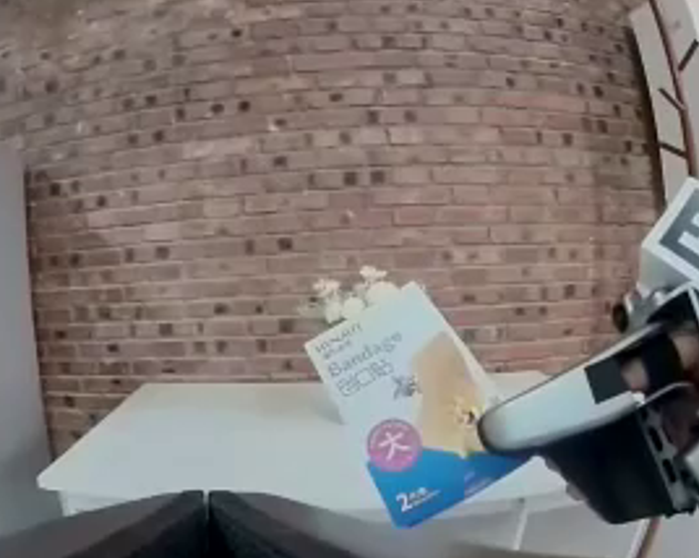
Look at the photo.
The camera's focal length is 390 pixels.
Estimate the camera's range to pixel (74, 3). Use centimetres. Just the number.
94.9

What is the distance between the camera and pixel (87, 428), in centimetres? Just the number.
99.6

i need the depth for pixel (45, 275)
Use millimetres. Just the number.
947

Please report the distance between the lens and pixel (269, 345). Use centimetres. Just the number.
110.1

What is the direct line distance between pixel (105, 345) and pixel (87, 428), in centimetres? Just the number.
30.1

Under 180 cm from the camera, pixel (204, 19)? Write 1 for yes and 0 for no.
1

